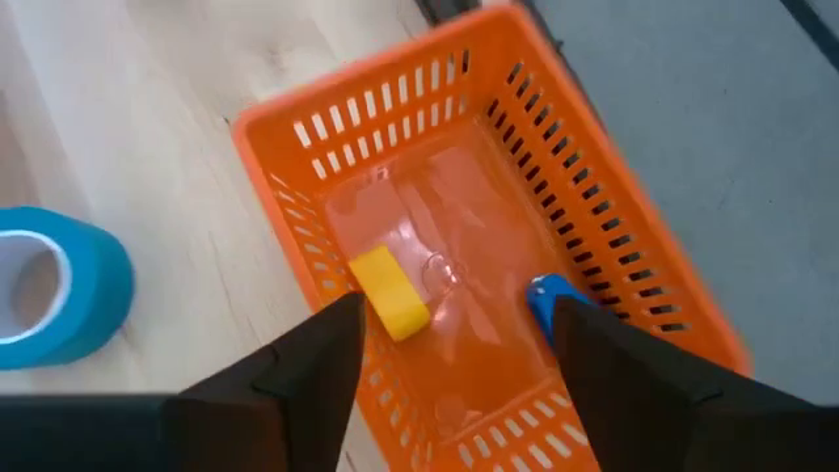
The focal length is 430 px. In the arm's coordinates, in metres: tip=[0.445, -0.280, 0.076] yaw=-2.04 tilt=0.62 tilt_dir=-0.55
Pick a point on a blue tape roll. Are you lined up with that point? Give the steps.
Blue tape roll: pixel (76, 327)
Going straight down, the gripper lands at: (435, 326)
Gap right in the picture: about -0.135 m
Gap up in the picture: about -0.001 m
Picture right, in the arm's axes = (cos(yaw), sin(yaw)) = (cos(-2.04), sin(-2.04)) = (-0.452, -0.892)
Picture up, in the arm's axes = (-sin(yaw), cos(yaw)) = (0.892, -0.452)
Move = gap right * picture right + gap up * picture up = -0.135 * (-0.452, -0.892) + (-0.001) * (0.892, -0.452) = (0.060, 0.121) m
Target = tip + move = (0.445, -0.280) + (0.060, 0.121) = (0.505, -0.159) m
Length of the move = sqrt(0.060^2 + 0.121^2) = 0.135 m
Lined up (within 0.02 m)? 0.135 >= 0.02, so no
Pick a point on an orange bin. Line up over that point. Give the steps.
Orange bin: pixel (438, 155)
Going straight down, the gripper lands at: (435, 326)
Gap right in the picture: about 0.003 m
Gap up in the picture: about 0.079 m
Picture right, in the arm's axes = (cos(yaw), sin(yaw)) = (cos(-2.04), sin(-2.04)) = (-0.452, -0.892)
Picture up, in the arm's axes = (-sin(yaw), cos(yaw)) = (0.892, -0.452)
Move = gap right * picture right + gap up * picture up = 0.003 * (-0.452, -0.892) + 0.079 * (0.892, -0.452) = (0.069, -0.038) m
Target = tip + move = (0.445, -0.280) + (0.069, -0.038) = (0.514, -0.318) m
Length of the move = sqrt(0.069^2 + (-0.038)^2) = 0.079 m
Lined up before moving (within 0.02 m)? 0.079 >= 0.02, so no
